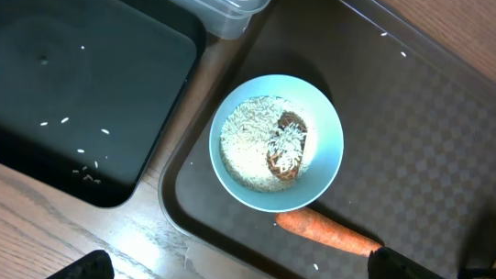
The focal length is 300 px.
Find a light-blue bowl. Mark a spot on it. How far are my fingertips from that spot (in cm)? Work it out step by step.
Where the fingertips would meet: at (238, 265), depth ≈ 9.5 cm
Light-blue bowl: at (287, 86), depth ≈ 27.9 cm
Forward = object depth - fingertip depth = 27.9 - 9.5 = 18.4 cm
Right of the fingertips ≈ 4.4 cm
Down from the fingertips ≈ -10.2 cm
Total distance = √(forward² + right² + down²) = √(18.4² + 4.4² + (-10.2)²) = 21.5 cm
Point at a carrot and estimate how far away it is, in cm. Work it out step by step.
Pixel: (301, 221)
Opposite edges: (323, 244), (331, 221)
Apparent size = √((331 - 323)² + (244 - 221)²) = 24 px
Actual size ≈ 2.4 cm
Depth = focal length · actual size / apparent size = 300 · 2.4 / 24 = 30.0 cm
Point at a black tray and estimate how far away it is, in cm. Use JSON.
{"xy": [429, 190], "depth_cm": 33.2}
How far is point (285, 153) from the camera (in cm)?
28.0
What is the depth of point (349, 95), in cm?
31.6
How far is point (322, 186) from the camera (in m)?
0.271
